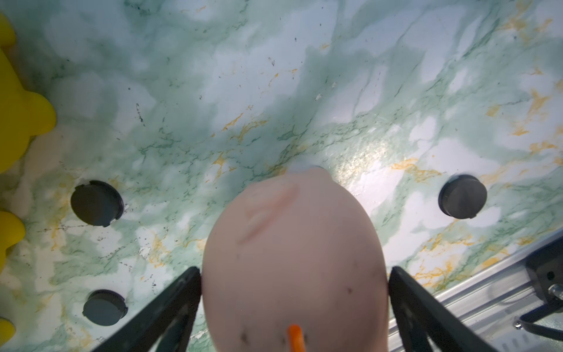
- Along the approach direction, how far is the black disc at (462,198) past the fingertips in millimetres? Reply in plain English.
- Projected onto the approach axis, the distance from the fingertips to the black disc at (462,198) comes to 69 mm.
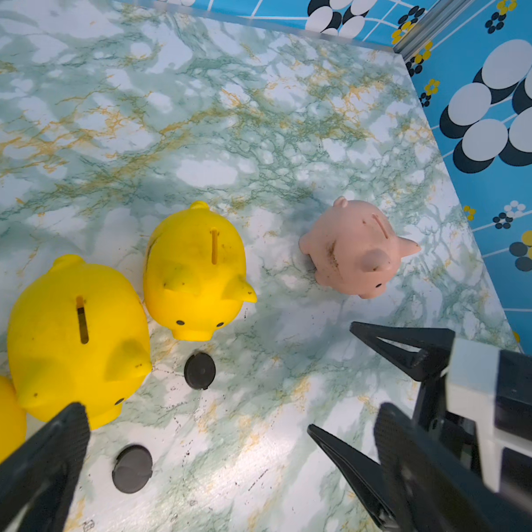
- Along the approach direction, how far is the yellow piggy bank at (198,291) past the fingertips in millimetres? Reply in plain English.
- Projected onto the approach axis, the distance from the fingertips to the yellow piggy bank at (198,291) comes to 140 mm.
